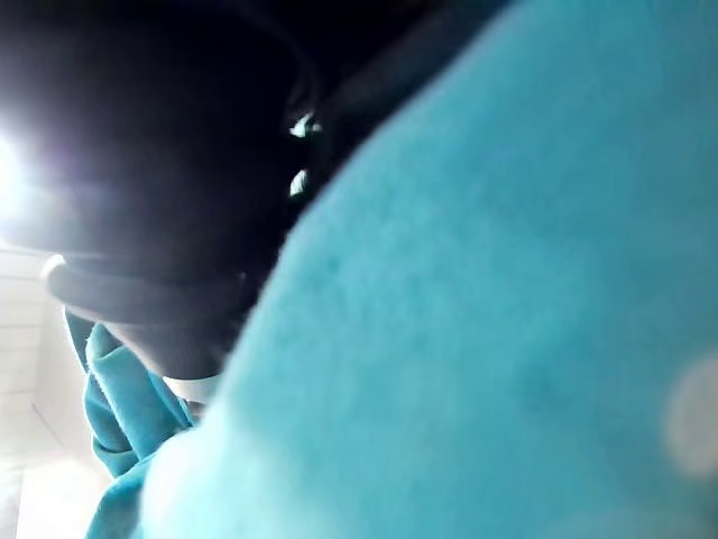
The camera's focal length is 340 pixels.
### So how far away from us is point (490, 297) in this picture? Round it. Use a full sentence.
Point (490, 297) appears at a camera distance of 4 centimetres.

### Tell me how far into the scene point (114, 44) sits, measured from the camera. Round it. Use a full sentence.
Seen from the camera, point (114, 44) lies at a depth of 4 centimetres.

### Find the depth of point (101, 200). Round it. Use a full sentence.
The camera is separated from point (101, 200) by 5 centimetres.

### I'm wondering how far point (490, 297) is from point (567, 332). Round it. Use a full sentence.
The actual distance between point (567, 332) and point (490, 297) is close to 1 centimetre.

### If you stretched a string from point (101, 200) straight to point (683, 392), how long would it be? Round it. Use a full sentence.
As the crow flies, point (101, 200) to point (683, 392) is 7 centimetres.

